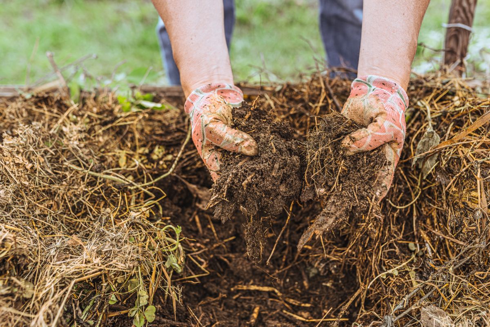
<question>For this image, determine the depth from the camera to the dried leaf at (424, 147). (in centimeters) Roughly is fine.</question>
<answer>60 centimeters.</answer>
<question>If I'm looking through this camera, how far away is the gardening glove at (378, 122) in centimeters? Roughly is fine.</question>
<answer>53 centimeters.</answer>
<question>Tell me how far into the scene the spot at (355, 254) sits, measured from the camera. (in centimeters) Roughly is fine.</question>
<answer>61 centimeters.</answer>
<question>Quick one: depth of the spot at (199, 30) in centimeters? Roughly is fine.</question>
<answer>61 centimeters.</answer>
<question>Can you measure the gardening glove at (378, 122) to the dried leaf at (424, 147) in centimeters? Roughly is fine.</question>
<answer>12 centimeters.</answer>
